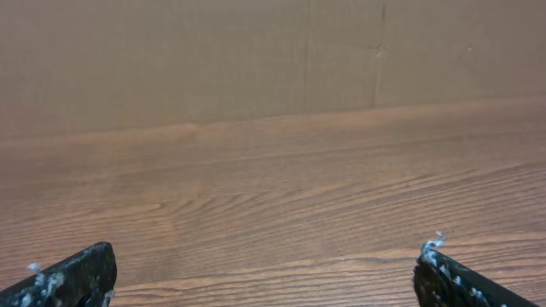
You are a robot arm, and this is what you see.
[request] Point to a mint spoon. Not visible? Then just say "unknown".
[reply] unknown
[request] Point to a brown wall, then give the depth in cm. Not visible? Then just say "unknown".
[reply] [156, 47], 53.5 cm
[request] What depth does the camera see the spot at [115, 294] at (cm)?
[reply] The scene depth at the spot at [115, 294] is 27.8 cm.
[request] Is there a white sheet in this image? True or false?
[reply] False.
